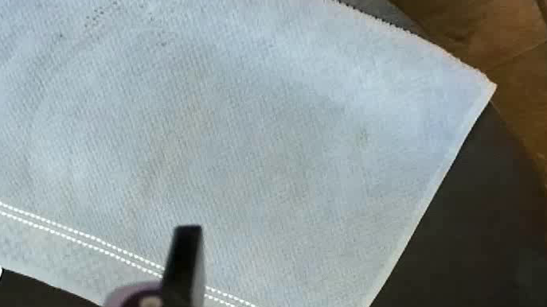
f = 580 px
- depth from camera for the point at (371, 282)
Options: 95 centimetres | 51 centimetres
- 51 centimetres
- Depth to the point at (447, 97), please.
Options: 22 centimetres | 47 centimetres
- 47 centimetres
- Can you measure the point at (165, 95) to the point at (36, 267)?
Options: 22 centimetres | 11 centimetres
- 22 centimetres
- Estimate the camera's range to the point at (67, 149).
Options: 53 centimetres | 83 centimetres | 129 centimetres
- 53 centimetres
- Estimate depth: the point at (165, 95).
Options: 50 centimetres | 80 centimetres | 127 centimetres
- 50 centimetres
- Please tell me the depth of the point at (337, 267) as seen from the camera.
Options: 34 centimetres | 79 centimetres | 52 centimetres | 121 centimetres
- 52 centimetres
